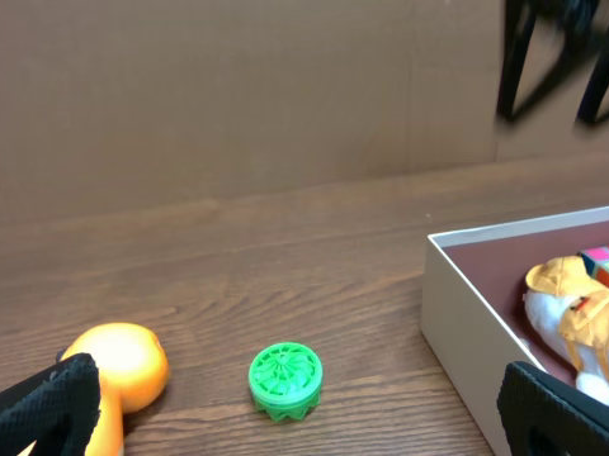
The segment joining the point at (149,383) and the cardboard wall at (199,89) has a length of 39 centimetres.
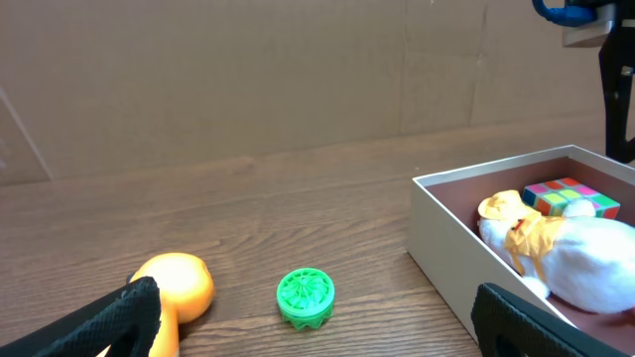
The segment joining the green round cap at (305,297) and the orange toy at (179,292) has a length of 10 centimetres.
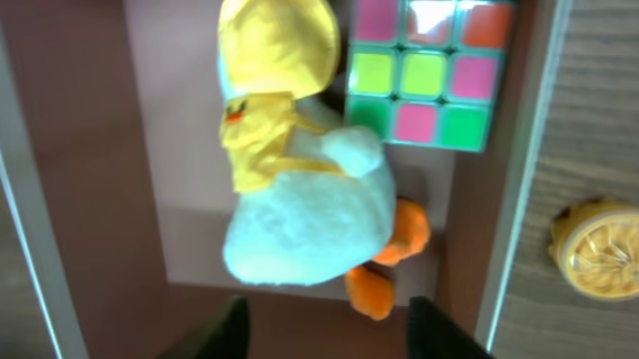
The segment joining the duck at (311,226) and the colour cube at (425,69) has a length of 8 centimetres.
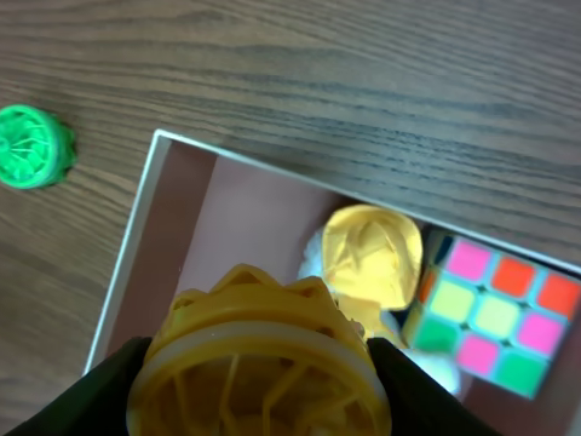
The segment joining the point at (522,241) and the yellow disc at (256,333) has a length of 21 centimetres.
